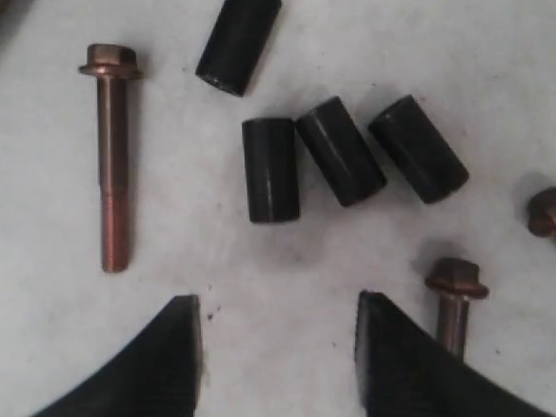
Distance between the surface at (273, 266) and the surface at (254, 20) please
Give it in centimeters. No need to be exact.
roughly 9 centimeters
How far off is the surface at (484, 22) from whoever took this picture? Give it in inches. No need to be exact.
7 inches or so.
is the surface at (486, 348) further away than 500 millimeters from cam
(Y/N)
N
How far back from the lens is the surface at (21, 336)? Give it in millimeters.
The camera is 174 millimeters from the surface at (21, 336).
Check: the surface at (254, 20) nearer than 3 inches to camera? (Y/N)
N
